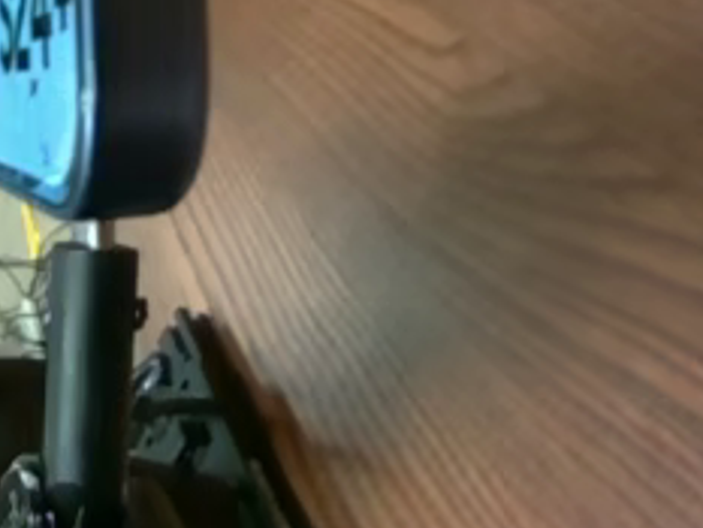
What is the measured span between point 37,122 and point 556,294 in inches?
13.05

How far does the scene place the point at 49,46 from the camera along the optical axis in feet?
0.19

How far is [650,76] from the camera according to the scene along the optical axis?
1.234 ft

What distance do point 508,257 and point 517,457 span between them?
0.07 meters

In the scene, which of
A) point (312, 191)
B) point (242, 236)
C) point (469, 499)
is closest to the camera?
point (469, 499)

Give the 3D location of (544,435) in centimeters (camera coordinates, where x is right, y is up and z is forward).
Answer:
(6.3, -5.8, 37.0)

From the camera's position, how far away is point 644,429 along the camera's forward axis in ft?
1.12

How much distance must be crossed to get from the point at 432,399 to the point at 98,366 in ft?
1.12

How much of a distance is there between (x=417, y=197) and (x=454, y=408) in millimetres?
99

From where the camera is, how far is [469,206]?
0.43m

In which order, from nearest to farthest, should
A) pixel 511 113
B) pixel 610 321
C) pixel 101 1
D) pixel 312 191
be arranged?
pixel 101 1
pixel 610 321
pixel 511 113
pixel 312 191

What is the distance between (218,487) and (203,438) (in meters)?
0.05

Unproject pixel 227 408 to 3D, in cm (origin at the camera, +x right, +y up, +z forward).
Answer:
(-6.2, -7.1, 48.9)

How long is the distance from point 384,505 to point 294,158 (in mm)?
200

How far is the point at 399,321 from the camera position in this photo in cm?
44.2

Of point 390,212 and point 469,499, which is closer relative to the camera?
point 469,499

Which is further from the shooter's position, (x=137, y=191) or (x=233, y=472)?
(x=233, y=472)

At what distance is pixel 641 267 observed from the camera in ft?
1.18

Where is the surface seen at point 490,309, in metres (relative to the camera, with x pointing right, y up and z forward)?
(0.050, -0.016, 0.404)

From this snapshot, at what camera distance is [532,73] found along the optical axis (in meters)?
0.42

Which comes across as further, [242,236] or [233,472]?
[242,236]

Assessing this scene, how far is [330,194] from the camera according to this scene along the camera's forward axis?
1.659 ft

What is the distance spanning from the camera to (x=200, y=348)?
0.53m
